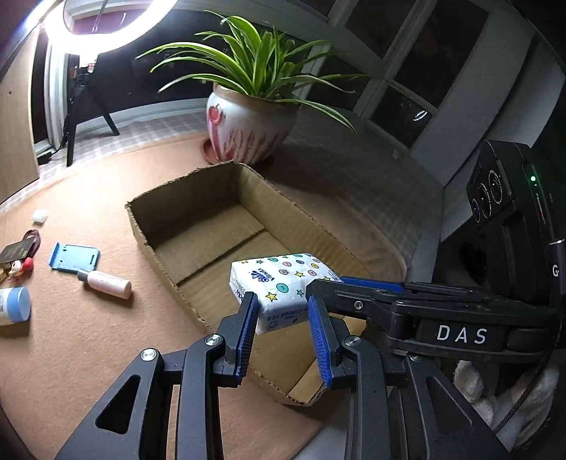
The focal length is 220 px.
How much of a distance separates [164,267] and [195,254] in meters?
0.042

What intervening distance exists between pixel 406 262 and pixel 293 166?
31.7cm

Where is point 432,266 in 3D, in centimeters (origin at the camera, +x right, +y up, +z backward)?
(36.0, -6.2, -43.7)

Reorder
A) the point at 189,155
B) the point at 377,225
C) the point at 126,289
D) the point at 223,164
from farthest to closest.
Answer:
the point at 377,225
the point at 189,155
the point at 223,164
the point at 126,289

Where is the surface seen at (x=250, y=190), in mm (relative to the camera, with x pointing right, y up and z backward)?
(-46, 71, -298)

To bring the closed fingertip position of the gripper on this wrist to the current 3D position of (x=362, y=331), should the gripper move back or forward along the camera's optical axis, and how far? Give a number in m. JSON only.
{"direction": "forward", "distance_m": 0.060}

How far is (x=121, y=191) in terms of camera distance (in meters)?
0.260

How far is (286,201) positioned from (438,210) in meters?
0.791

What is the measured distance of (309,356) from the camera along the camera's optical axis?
0.216 m

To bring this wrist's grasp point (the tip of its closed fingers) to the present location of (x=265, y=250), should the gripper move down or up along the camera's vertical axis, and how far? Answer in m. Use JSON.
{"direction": "up", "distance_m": 0.023}

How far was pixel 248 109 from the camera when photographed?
10.64 inches

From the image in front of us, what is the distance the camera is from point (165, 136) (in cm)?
38.8

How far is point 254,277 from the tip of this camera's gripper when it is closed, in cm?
2.3

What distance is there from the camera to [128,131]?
0.361 m

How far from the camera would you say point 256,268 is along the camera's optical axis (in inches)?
5.67

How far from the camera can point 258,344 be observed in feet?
0.675

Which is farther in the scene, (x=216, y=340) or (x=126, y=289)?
(x=126, y=289)

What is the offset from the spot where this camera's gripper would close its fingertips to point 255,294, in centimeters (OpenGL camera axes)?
(-1.6, 0.4, 0.7)

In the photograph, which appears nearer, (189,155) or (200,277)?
(200,277)

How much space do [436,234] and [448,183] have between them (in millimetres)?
863

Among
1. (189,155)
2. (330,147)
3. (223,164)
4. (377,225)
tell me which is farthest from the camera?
(330,147)

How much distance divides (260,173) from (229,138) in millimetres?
104

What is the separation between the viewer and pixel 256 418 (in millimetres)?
159

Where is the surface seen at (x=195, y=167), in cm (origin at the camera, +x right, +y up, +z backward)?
(-15.7, 13.2, -35.0)

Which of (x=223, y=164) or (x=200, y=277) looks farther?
(x=223, y=164)

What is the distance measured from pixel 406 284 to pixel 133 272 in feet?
0.897

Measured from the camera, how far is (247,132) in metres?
0.299
